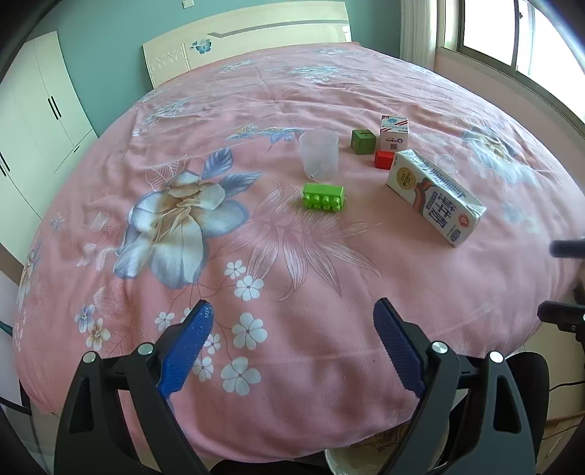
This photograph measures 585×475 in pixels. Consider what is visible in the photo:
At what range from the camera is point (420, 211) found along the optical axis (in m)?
0.225

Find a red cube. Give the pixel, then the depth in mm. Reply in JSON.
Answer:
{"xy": [385, 159], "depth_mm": 275}

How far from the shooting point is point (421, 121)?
1.206ft

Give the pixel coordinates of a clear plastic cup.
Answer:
(320,155)

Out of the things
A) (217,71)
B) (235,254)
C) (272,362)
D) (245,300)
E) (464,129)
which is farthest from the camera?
(217,71)

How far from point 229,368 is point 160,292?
0.109 metres

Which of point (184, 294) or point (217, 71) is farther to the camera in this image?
point (217, 71)

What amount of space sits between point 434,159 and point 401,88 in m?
0.409

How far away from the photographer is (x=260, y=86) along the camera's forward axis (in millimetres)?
570

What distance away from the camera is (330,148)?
24.1 cm

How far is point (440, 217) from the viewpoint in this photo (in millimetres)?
203

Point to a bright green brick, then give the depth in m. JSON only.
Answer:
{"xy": [324, 197], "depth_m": 0.234}

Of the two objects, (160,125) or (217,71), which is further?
(217,71)

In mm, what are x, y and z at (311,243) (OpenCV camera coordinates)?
(16, 0, 219)

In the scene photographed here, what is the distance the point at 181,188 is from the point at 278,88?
1.485 feet

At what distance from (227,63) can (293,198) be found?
1547mm

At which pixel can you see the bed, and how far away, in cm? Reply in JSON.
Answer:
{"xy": [329, 73], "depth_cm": 62.9}

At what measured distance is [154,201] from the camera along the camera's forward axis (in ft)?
0.979

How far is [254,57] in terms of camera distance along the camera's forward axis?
43.84 inches

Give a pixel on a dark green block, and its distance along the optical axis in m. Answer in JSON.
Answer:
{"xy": [363, 141], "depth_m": 0.296}

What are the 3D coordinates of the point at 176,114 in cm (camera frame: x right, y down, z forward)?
(-38.4, -41.6, 56.8)

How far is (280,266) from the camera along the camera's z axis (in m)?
0.201
